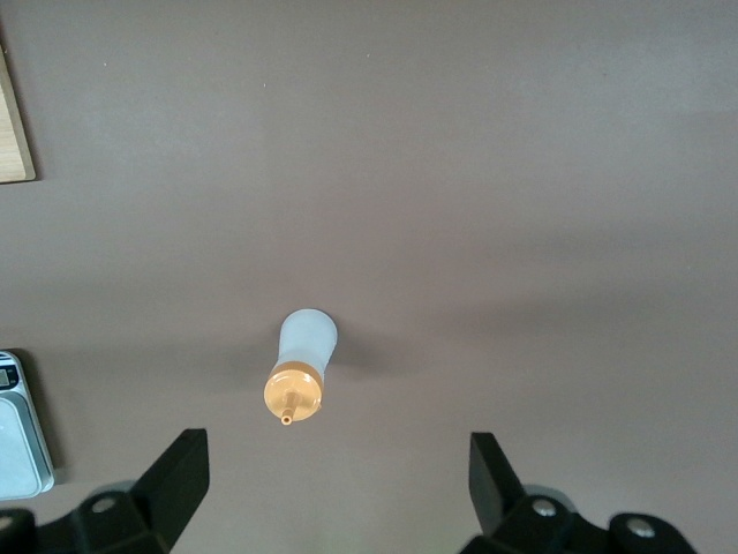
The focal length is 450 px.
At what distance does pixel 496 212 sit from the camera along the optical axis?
0.528 metres

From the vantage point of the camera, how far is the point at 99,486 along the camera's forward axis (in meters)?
0.618

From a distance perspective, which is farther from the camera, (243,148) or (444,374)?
(444,374)

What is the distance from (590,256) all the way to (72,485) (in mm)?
758

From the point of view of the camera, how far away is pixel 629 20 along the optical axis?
0.478m

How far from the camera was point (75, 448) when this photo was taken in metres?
0.603

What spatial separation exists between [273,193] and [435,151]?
0.632 ft

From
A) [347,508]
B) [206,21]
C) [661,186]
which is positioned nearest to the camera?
[206,21]

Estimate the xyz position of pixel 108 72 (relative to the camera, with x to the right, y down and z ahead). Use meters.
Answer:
(-0.290, -0.229, 0.488)

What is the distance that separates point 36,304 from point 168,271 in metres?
0.177

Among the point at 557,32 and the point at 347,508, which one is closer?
the point at 557,32

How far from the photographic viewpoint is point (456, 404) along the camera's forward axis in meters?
0.589

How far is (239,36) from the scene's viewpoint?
48.0 cm

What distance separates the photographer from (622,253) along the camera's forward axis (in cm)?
54.0

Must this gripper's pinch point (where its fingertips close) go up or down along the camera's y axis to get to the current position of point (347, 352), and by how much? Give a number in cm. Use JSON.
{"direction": "down", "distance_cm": 3.4}

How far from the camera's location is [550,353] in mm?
572

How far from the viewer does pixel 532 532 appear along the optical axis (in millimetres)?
95

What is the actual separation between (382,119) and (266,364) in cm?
33.2

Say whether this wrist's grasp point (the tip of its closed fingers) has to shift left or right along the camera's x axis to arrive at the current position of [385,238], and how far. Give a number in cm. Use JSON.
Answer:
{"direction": "right", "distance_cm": 2.7}

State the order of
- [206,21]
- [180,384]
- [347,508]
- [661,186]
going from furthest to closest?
1. [347,508]
2. [180,384]
3. [661,186]
4. [206,21]

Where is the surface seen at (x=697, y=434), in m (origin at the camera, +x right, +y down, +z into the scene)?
(0.444, 0.212, 0.603)

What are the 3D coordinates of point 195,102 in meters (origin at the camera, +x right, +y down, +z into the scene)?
(-0.197, -0.198, 0.496)

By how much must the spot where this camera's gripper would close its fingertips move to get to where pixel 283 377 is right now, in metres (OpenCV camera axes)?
(-0.070, 0.031, 0.244)

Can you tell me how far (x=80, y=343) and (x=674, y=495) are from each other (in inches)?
32.88

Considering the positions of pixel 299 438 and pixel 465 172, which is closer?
pixel 465 172

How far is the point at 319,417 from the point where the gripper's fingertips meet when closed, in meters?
0.450

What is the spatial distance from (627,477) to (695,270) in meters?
0.300
